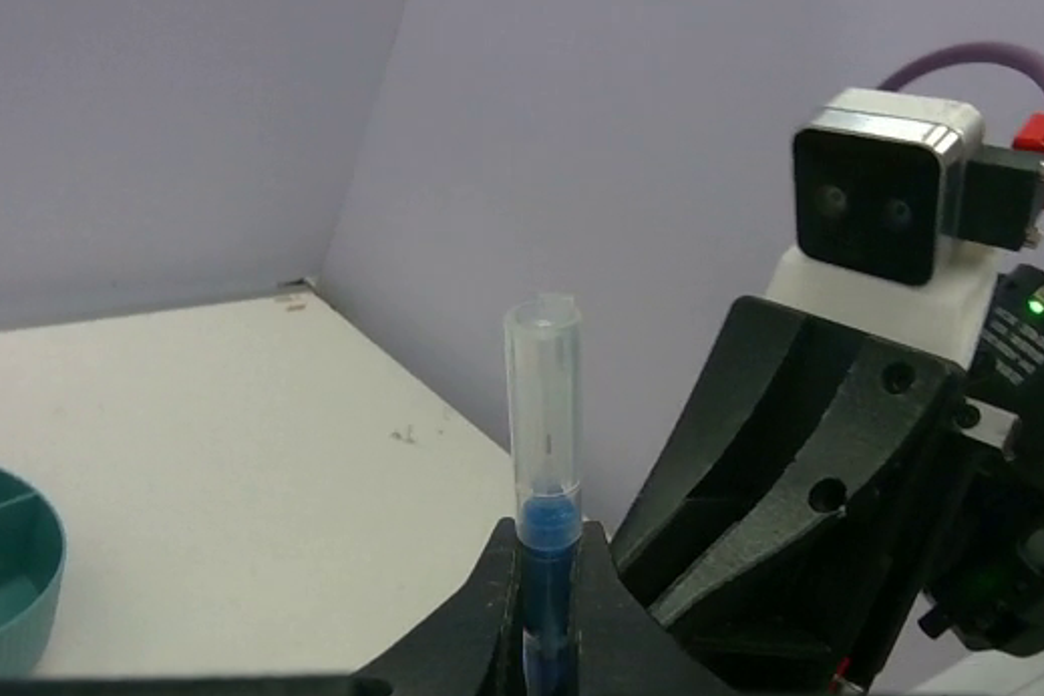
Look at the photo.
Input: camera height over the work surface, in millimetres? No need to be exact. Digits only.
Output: 468
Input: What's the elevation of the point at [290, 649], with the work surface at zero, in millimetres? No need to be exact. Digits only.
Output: 0
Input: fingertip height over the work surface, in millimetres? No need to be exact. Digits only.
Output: 375
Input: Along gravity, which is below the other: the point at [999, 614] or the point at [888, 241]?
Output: point at [999, 614]
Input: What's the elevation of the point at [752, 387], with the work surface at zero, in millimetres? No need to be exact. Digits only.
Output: 403
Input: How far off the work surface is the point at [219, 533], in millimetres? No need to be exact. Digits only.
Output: 0
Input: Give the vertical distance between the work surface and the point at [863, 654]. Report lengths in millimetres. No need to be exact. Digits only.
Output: 361
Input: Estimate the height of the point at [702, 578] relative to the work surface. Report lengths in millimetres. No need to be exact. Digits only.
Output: 377
